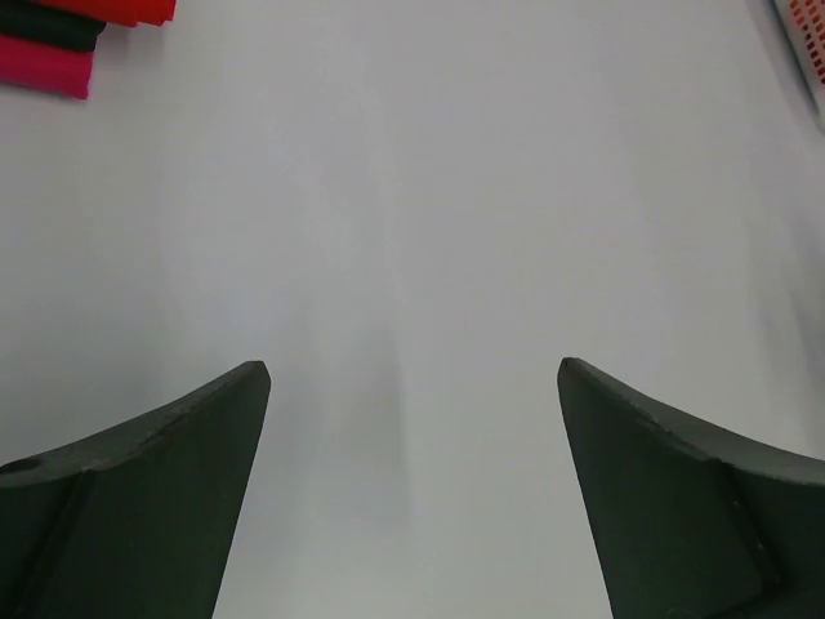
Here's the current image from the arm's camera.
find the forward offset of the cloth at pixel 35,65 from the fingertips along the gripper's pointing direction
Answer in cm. Roughly 10.7 cm ahead of the tips.
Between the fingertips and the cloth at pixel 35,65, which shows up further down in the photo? In the photo, the fingertips appear further down.
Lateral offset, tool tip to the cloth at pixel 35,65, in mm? It comes to 139 mm left.
